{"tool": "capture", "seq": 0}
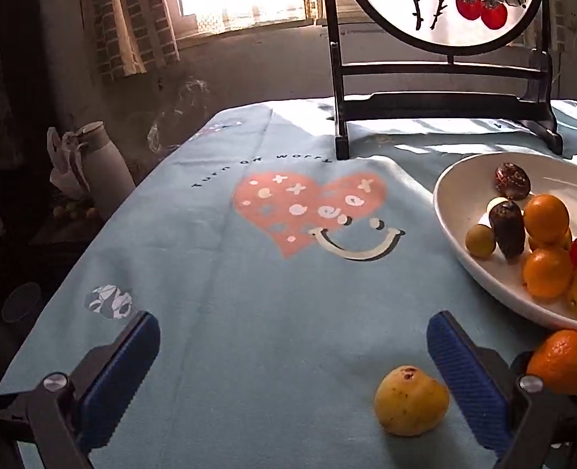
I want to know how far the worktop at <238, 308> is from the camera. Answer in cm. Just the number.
23.3

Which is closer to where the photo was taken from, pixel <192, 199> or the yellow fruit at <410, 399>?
yellow fruit at <410, 399>

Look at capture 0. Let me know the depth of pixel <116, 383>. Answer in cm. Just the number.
8.0

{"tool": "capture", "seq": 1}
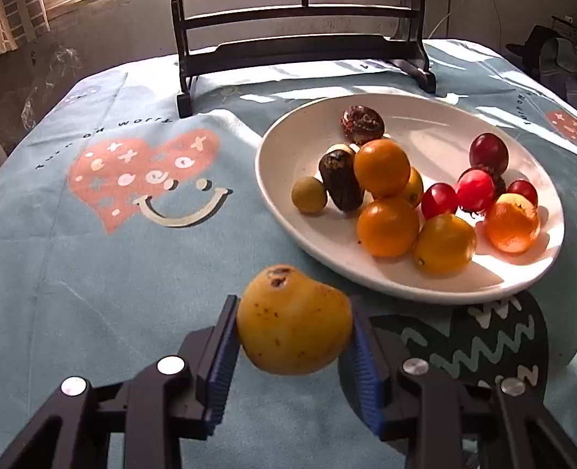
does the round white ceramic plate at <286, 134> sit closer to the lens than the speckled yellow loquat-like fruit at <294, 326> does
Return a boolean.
false

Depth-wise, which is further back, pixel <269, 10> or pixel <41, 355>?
pixel <269, 10>

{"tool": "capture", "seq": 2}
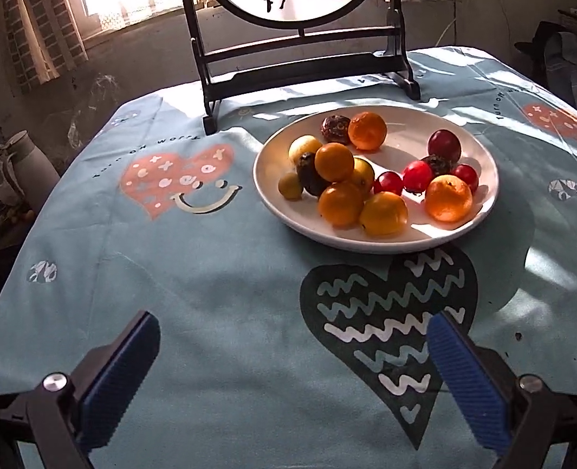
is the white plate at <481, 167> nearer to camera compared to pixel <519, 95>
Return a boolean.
true

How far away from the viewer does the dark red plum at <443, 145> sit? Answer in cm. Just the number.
32.5

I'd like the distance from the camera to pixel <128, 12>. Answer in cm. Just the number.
86.1

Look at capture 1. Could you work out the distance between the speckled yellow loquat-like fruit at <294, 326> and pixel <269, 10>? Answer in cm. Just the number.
42.6

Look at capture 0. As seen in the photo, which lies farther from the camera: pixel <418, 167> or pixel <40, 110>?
pixel <40, 110>

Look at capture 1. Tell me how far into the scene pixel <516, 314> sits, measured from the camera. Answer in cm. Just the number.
18.2

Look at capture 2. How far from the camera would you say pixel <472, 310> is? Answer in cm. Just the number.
23.0

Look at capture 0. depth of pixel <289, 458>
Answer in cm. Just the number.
14.9

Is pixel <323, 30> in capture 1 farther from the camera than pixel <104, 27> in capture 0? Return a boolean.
true

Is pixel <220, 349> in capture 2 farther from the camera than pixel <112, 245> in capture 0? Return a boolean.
false

